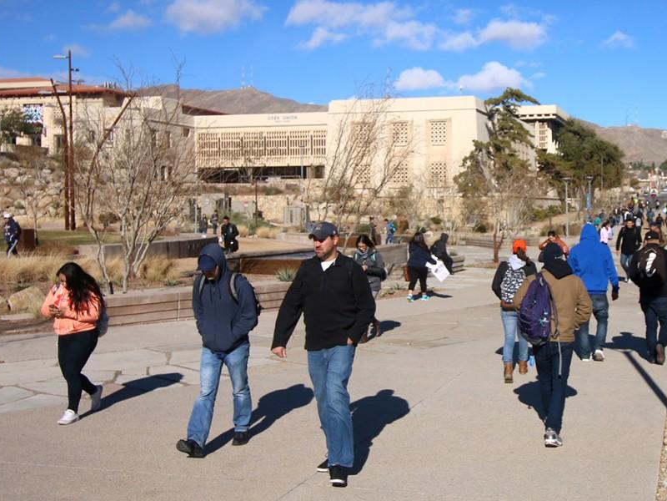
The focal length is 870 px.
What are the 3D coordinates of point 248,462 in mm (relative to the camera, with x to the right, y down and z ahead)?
(-644, 1593, 6581)

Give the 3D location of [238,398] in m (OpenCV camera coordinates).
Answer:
(-0.75, 1.18, 6.94)

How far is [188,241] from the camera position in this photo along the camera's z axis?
28.0 meters

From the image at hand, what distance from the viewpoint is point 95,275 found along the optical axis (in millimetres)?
18001

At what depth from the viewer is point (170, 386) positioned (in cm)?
928

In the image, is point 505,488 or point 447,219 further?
point 447,219

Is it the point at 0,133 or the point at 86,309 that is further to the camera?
the point at 0,133

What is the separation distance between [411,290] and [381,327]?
4.09 m

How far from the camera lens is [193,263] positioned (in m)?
24.4

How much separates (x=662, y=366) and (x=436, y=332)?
386cm

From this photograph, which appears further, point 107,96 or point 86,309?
point 107,96

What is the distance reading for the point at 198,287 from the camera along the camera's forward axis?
6.92m

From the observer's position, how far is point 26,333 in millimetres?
12652

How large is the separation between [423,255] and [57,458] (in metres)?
12.2

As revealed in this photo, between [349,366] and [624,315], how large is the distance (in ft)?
37.3

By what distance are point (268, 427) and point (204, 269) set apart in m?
1.76

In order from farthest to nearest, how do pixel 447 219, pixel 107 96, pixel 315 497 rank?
1. pixel 447 219
2. pixel 107 96
3. pixel 315 497

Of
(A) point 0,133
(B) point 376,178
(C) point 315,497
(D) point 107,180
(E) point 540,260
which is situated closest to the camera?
(C) point 315,497

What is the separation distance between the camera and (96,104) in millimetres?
33307

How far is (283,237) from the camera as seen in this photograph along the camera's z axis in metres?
40.6

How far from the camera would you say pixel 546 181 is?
6766 cm

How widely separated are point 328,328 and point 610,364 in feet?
19.8

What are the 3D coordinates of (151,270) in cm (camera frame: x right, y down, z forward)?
(-397, 43, 1907)
